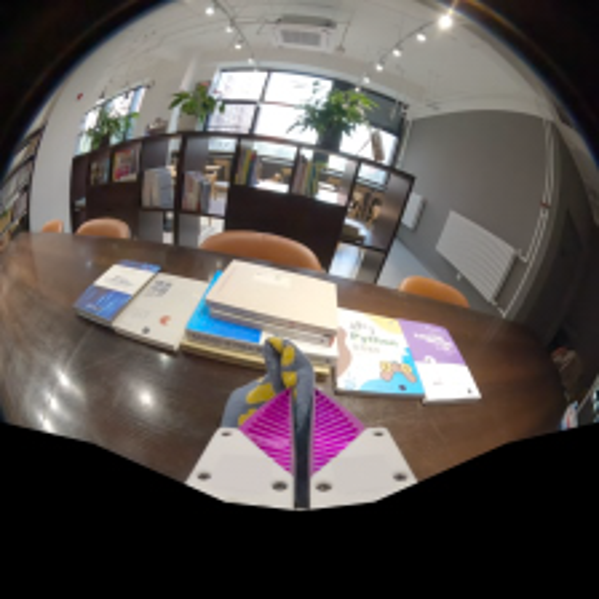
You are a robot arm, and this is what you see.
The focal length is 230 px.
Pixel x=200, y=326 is 5.3 centimetres above the work surface.
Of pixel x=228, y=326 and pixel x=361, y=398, pixel x=361, y=398 is lower.
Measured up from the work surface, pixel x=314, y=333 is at 7.0 centimetres.
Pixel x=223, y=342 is 3.9 centimetres above the work surface.
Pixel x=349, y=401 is 0.0 centimetres above the work surface.
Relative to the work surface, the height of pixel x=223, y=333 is 5.3 centimetres.
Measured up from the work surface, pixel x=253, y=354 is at 2.9 centimetres.
